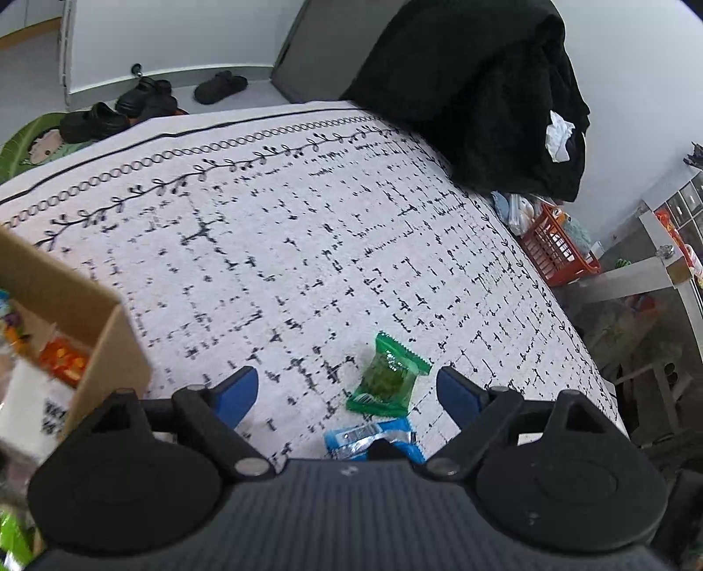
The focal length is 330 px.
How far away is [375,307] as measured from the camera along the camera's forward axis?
0.28 m

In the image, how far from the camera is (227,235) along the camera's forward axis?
25.0 cm

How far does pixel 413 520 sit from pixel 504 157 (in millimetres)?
527

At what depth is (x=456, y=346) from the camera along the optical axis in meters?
0.29

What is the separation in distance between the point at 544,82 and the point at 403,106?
9.16 inches

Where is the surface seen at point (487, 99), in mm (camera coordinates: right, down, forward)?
(186, -260, 354)

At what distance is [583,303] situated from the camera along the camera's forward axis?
53.3 centimetres

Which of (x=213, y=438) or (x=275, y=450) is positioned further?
(x=275, y=450)

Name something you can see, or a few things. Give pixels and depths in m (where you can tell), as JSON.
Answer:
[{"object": "green snack packet", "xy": [386, 377], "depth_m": 0.219}, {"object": "tablecloth", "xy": [286, 228], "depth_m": 0.277}, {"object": "cardboard box", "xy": [94, 334]}, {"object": "blue snack packet", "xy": [370, 437]}, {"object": "orange snack", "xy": [61, 362]}]

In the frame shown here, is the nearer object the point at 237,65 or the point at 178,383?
the point at 178,383

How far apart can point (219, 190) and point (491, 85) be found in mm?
366

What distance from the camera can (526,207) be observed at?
0.51 metres

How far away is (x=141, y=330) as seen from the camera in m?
0.19

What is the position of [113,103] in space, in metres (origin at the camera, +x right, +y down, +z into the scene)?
(-0.831, -0.667, 0.780)

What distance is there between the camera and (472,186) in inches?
17.05

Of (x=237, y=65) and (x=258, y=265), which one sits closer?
(x=258, y=265)

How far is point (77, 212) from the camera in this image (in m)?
0.19

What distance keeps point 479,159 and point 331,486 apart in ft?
1.51
